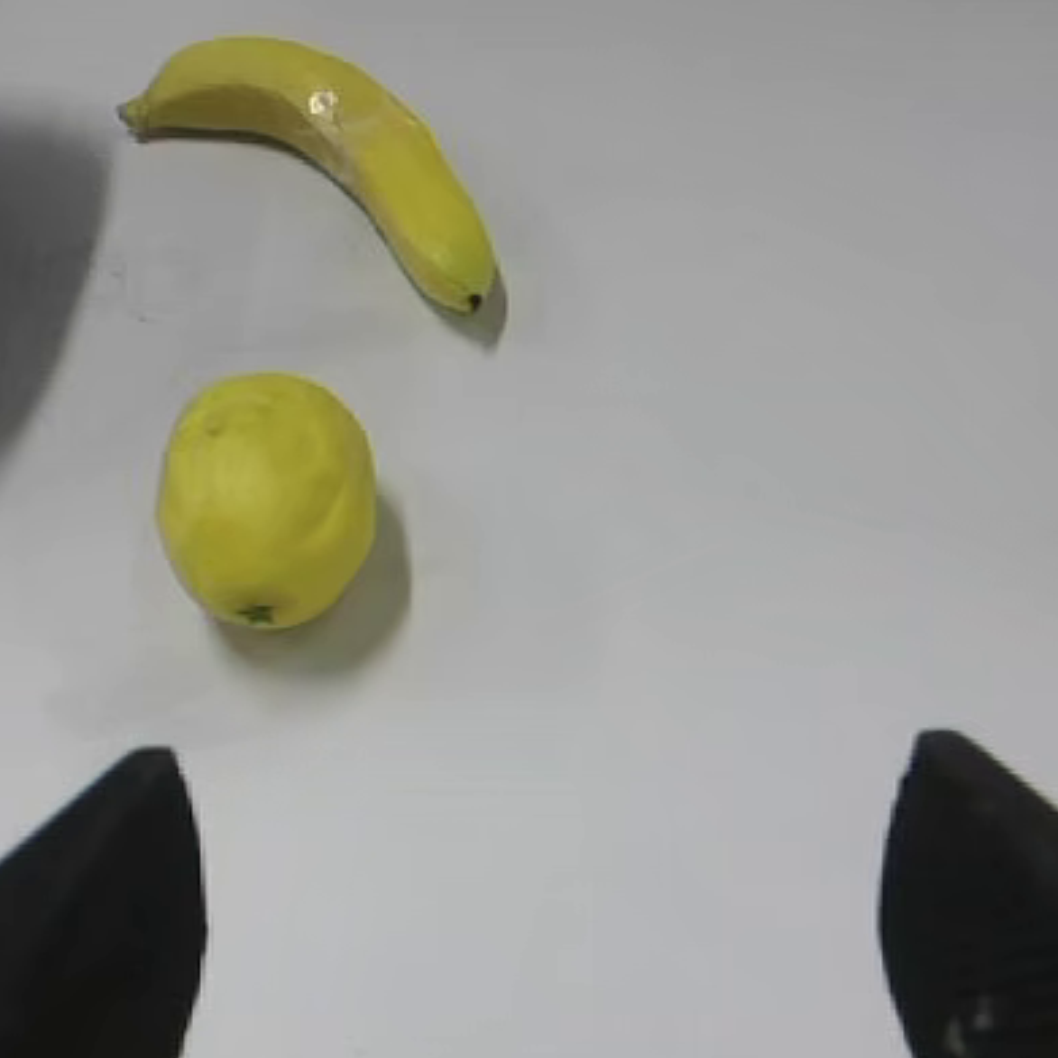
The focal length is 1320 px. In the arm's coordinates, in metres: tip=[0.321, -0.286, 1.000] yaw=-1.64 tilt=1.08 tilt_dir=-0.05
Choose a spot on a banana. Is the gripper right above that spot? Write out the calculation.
Banana: at (345, 152)
Where the gripper would land: below the picture
Error right in the picture ≈ -0.077 m
Error up in the picture ≈ 0.376 m
Picture right, in the arm's axes = (cos(yaw), sin(yaw)) = (cos(-1.64), sin(-1.64)) = (-0.069, -0.998)
Picture up, in the arm's axes = (-sin(yaw), cos(yaw)) = (0.998, -0.069)
Move = error right * picture right + error up * picture up = -0.077 * (-0.069, -0.998) + 0.376 * (0.998, -0.069) = (0.381, 0.051) m
Goal = tip + move = (0.321, -0.286) + (0.381, 0.051) = (0.702, -0.235) m
Distance to move = sqrt(0.381^2 + 0.051^2) = 0.384 m
Lined up (within 0.02 m)? 0.384 >= 0.02, so no
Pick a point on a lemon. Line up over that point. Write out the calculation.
Lemon: at (263, 499)
Where the gripper would land: below the picture
Error right in the picture ≈ -0.081 m
Error up in the picture ≈ 0.185 m
Picture right, in the arm's axes = (cos(yaw), sin(yaw)) = (cos(-1.64), sin(-1.64)) = (-0.069, -0.998)
Picture up, in the arm's axes = (-sin(yaw), cos(yaw)) = (0.998, -0.069)
Move = error right * picture right + error up * picture up = -0.081 * (-0.069, -0.998) + 0.185 * (0.998, -0.069) = (0.190, 0.068) m
Goal = tip + move = (0.321, -0.286) + (0.190, 0.068) = (0.511, -0.218) m
Distance to move = sqrt(0.190^2 + 0.068^2) = 0.202 m
Lined up already (within 0.02 m)? 0.202 >= 0.02, so no
